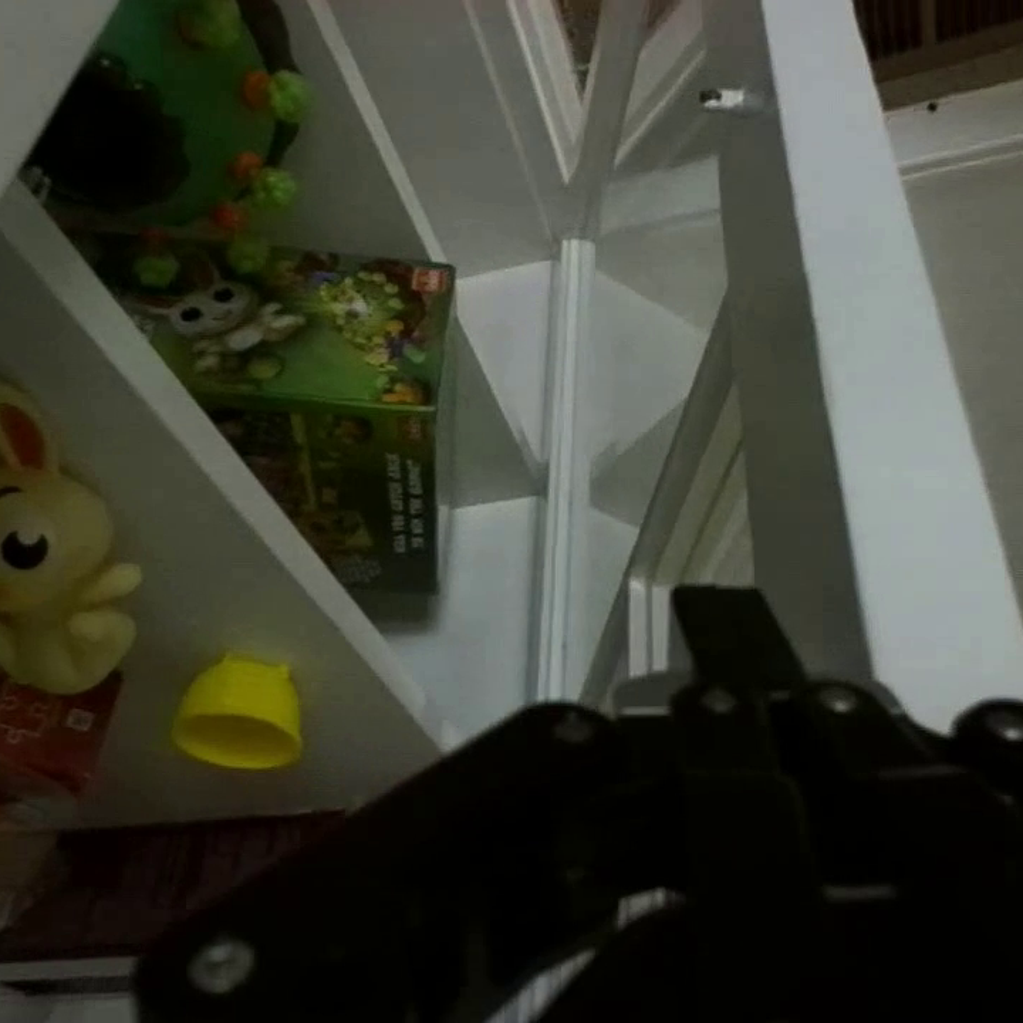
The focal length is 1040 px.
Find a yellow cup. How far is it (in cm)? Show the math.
Position in the image: (239, 715)
Endpoints: (176, 711), (300, 711)
Apparent size = 300 − 176 = 124 px
Real size ≈ 5.2 cm
Depth = focal length × real size ÷ apparent size = 1040 × 5.2 ÷ 124 = 43.6 cm
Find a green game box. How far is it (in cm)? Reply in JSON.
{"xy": [328, 328], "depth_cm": 59.4}
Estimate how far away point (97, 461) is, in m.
0.359
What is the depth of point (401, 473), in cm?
60.6
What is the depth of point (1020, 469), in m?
0.733
